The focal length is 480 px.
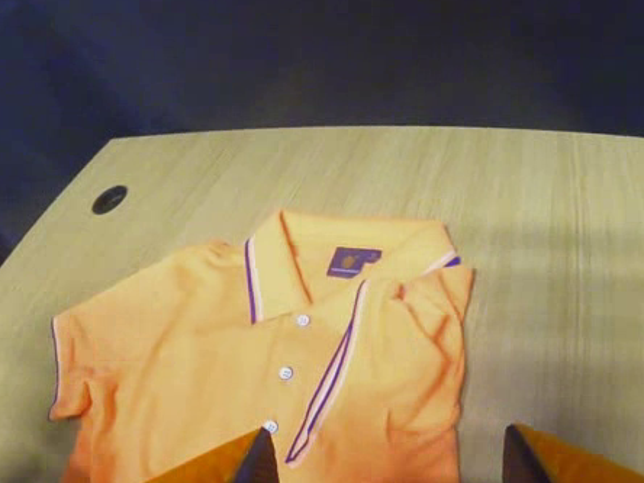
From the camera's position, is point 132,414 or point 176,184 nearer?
point 132,414

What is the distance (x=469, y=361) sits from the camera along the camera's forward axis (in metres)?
0.265

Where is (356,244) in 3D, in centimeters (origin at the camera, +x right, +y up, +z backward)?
(2.8, -0.3, -37.6)

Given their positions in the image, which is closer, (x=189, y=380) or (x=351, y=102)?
(x=189, y=380)

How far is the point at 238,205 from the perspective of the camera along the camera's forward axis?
450 millimetres

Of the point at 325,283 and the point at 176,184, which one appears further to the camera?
the point at 176,184

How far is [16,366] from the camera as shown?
1.225 feet

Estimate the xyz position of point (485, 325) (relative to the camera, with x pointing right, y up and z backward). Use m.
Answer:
(0.104, -0.062, -0.280)

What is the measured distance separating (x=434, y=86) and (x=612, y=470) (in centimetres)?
39.1

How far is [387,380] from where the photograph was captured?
246 mm

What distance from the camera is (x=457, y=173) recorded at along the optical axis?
39.5 centimetres

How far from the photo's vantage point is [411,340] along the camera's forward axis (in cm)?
25.8

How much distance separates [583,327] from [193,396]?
0.894 feet

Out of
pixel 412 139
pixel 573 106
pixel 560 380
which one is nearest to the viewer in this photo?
pixel 560 380

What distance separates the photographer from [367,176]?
0.429 m

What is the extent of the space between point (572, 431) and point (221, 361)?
0.793ft

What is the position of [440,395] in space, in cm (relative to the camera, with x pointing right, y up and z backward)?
(6.4, -9.7, -23.8)

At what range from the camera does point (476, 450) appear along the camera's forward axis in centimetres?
22.3

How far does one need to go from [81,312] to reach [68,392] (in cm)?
9.3

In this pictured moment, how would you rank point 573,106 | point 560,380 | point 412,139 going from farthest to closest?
1. point 412,139
2. point 573,106
3. point 560,380

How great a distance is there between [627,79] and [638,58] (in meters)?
0.026

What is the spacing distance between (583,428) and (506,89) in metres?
0.323

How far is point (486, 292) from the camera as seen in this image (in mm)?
299
